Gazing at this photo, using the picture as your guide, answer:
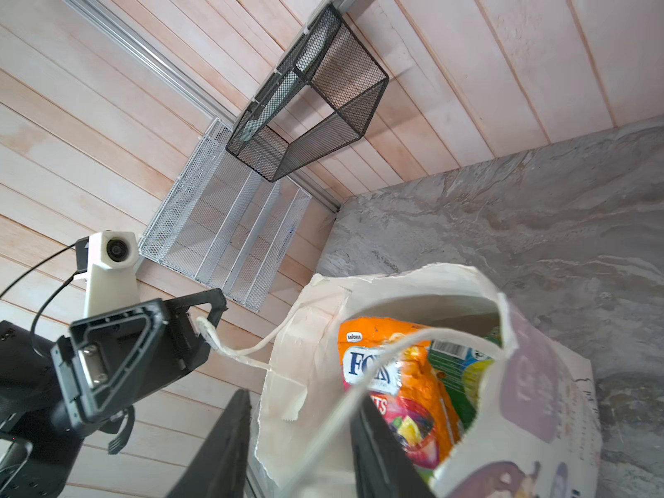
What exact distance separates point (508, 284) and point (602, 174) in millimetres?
174

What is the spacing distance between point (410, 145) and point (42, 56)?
82.3cm

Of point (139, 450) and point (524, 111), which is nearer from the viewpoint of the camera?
point (524, 111)

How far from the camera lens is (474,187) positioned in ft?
1.81

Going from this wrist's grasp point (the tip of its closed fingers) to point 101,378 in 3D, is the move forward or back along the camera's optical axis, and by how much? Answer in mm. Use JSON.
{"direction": "forward", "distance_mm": 71}

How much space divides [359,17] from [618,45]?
0.32 metres

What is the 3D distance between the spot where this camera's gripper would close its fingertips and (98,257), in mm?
221

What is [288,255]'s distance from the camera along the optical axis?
2.713 ft

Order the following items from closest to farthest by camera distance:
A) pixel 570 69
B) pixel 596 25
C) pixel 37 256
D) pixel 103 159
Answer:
1. pixel 596 25
2. pixel 570 69
3. pixel 37 256
4. pixel 103 159

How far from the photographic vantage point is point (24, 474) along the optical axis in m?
0.22

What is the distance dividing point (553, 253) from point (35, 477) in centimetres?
60.9

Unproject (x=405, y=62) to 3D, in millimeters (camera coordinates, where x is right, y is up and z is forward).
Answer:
(119, 289, 473)

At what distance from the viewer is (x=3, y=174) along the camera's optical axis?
1.640ft

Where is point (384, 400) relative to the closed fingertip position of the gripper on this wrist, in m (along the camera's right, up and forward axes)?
(0.037, -0.026, 0.059)

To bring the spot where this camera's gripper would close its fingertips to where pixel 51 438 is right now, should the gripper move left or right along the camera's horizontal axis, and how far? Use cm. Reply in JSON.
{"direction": "left", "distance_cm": 24.0}

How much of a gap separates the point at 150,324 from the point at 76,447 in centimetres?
18.0

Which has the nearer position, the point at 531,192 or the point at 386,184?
the point at 531,192

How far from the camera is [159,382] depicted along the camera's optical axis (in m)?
0.20

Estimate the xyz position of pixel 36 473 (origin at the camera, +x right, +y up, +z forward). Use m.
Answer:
(-0.261, -0.186, 0.220)

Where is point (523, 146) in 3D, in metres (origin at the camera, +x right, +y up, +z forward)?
(0.324, 0.165, 0.516)

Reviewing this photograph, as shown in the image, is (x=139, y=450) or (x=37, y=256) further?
(x=139, y=450)

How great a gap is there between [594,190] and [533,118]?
0.14 meters

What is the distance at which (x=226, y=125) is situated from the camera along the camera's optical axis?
2.357ft

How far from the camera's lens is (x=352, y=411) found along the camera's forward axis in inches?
3.61

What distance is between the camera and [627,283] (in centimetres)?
33.7

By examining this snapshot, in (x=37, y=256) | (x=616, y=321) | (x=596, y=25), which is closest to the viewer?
(x=616, y=321)

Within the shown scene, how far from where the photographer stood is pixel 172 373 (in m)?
0.21
